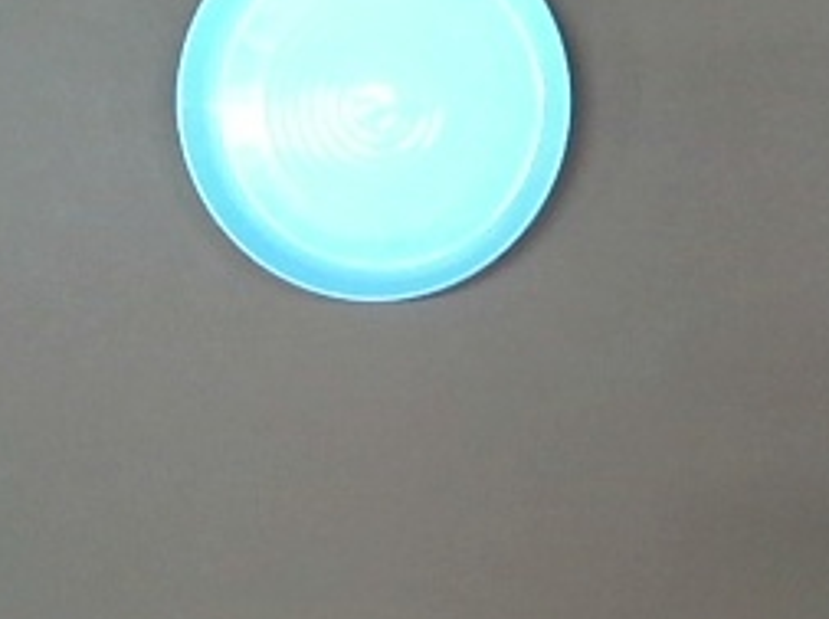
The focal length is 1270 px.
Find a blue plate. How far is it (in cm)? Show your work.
Position in the image: (375, 57)
Endpoints: (178, 101), (568, 101)
Size in pixels = 568 - 178 = 390 px
Actual size ~ 18.6 cm
Distance = focal length * actual size / size in pixels = 1270 * 18.6 / 390 = 60.6 cm
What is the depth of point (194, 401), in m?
0.627
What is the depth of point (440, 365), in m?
0.621
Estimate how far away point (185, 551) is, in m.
0.633
